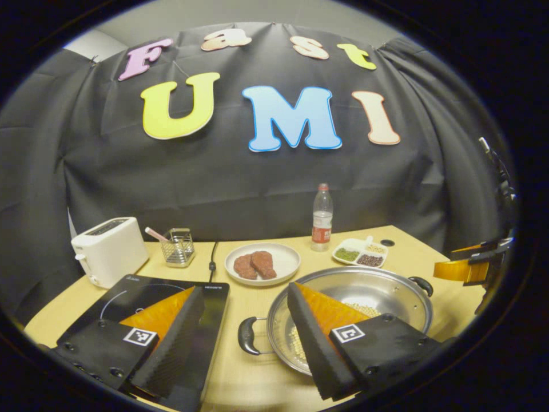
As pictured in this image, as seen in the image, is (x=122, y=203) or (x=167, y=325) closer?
(x=167, y=325)

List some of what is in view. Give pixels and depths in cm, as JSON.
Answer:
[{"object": "toaster", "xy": [108, 249], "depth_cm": 31.0}]

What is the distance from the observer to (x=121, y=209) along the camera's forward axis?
580mm

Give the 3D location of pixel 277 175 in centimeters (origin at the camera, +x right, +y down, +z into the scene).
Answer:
(1.4, -12.6, 65.9)

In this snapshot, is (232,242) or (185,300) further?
(232,242)

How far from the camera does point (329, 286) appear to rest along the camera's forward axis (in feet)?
1.05

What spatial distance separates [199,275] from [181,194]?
1.166ft

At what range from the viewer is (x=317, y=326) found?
81mm

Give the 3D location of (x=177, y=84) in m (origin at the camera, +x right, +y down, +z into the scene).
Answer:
(-0.378, -0.607, 0.535)

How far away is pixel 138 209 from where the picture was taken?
0.59 metres

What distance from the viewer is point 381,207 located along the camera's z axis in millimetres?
713

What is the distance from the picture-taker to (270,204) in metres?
0.67

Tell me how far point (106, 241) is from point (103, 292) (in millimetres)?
182

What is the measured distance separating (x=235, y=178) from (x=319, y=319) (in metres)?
0.61

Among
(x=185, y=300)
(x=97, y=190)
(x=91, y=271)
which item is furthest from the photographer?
(x=97, y=190)

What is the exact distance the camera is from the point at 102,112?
46.1 cm

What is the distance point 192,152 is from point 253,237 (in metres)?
0.44

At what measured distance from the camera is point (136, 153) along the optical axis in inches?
21.67
